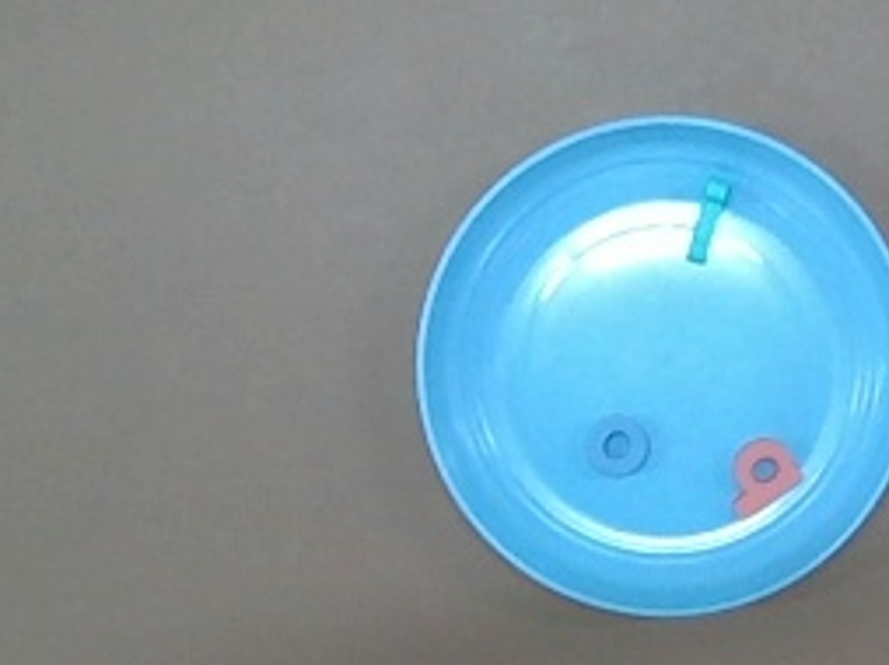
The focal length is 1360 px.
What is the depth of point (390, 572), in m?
0.573
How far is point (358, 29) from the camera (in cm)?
54.3
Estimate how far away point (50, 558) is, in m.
0.570
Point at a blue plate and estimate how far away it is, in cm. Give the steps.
Pixel: (572, 274)
Edge pixels: (666, 117), (666, 617)
Span in the image = 617 - 117 = 500 px
Actual span ~ 19.9 cm
Depth = focal length * actual span / span in the image = 1360 * 19.9 / 500 = 54.1 cm
